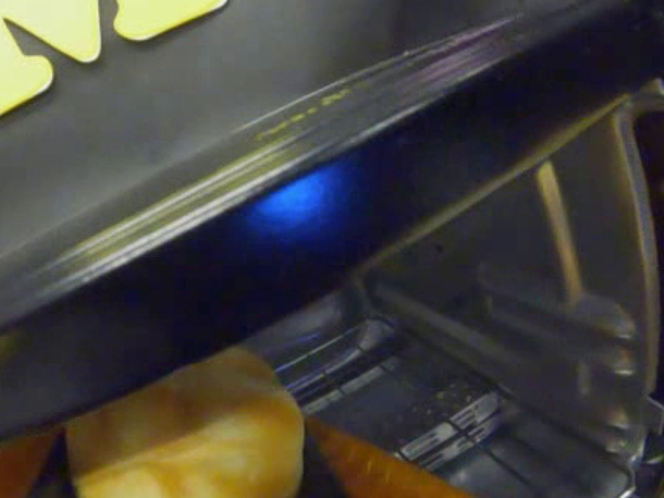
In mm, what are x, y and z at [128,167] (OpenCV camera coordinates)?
(-213, -99, 482)

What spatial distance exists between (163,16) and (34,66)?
16.4 centimetres

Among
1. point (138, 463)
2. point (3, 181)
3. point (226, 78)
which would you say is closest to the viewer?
point (138, 463)

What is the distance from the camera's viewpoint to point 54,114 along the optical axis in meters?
0.447

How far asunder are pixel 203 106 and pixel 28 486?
1.612 feet

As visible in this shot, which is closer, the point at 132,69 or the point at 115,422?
the point at 115,422

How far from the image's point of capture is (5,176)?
43.1cm

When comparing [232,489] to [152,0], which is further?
[152,0]

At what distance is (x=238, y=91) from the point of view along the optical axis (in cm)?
51.7

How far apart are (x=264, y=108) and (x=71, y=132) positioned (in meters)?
0.218

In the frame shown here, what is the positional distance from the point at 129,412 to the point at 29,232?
0.433m

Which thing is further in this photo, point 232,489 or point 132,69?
point 132,69

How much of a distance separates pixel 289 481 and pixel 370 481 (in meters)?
0.023

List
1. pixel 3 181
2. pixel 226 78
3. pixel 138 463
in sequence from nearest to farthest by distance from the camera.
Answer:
1. pixel 138 463
2. pixel 3 181
3. pixel 226 78

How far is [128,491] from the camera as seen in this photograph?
0.098m

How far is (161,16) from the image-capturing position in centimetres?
48.1

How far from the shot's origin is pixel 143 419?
0.111 m

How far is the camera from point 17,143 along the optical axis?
1.422 ft

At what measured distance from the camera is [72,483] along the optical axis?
10.8cm

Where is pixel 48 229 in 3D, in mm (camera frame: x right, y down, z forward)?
(-297, -24, 456)

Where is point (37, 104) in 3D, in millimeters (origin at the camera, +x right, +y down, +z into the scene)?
(-309, -182, 439)

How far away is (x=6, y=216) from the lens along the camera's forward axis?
0.435 metres

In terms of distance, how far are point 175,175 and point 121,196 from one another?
6.3cm
